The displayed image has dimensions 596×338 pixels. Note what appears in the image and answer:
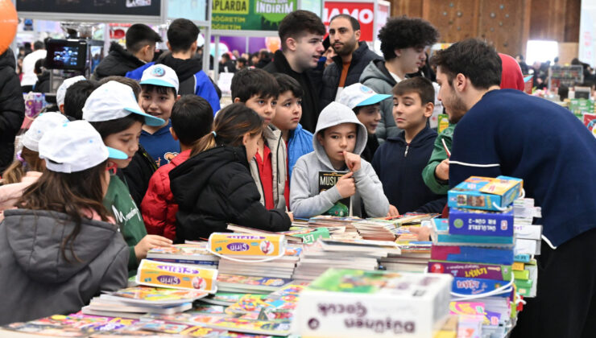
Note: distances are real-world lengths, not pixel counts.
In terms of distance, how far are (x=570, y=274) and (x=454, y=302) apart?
0.94 m

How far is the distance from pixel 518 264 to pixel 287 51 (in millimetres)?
3195

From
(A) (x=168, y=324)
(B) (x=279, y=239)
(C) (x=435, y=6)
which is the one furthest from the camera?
(C) (x=435, y=6)

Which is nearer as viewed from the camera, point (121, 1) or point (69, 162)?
point (69, 162)

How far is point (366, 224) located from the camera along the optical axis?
358 centimetres

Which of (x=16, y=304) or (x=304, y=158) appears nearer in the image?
(x=16, y=304)

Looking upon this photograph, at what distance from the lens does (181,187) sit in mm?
3457

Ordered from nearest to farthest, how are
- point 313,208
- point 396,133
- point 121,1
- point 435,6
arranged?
1. point 313,208
2. point 396,133
3. point 121,1
4. point 435,6

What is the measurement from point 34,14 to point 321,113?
3.90 meters

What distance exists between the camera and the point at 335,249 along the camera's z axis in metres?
2.80

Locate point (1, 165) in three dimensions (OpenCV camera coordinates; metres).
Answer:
(-2.12, -0.03, 5.57)

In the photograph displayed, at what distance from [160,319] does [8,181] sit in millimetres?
1414

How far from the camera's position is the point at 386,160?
474cm

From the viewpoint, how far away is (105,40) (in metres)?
9.52

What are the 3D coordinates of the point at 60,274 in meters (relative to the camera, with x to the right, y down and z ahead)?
(-0.76, 0.34, 2.50)

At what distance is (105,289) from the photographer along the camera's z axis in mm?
2605

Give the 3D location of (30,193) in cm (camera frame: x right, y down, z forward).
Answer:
(-91, 8, 266)

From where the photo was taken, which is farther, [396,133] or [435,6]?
[435,6]

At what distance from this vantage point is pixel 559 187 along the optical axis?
3.20 metres

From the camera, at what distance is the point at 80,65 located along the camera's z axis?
6.68 metres

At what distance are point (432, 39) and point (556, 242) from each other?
2.93 m

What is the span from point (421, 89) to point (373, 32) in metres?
5.52

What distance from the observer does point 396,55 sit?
5.81 meters
